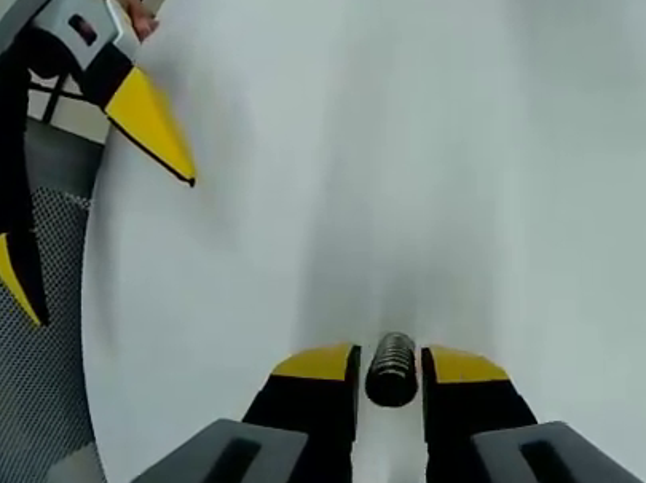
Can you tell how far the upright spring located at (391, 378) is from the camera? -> 9.9 centimeters
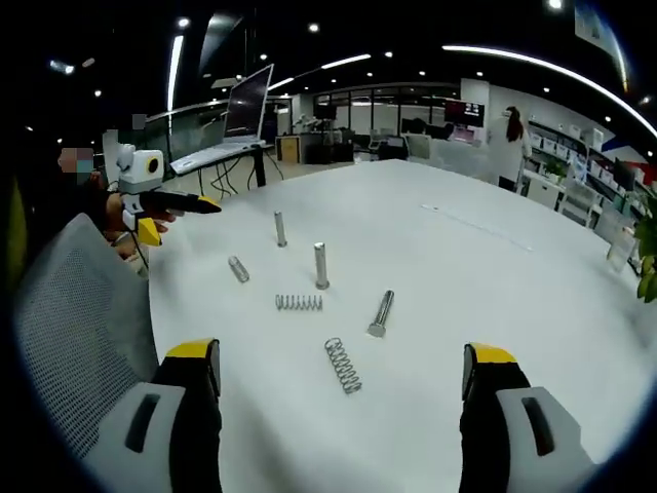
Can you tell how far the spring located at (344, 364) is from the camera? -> 17.6 centimeters
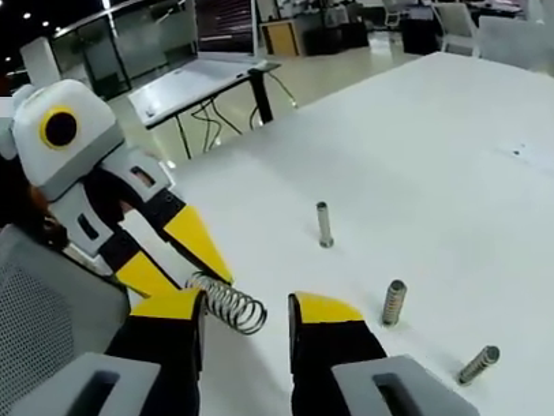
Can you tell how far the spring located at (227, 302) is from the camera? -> 13.0 centimeters
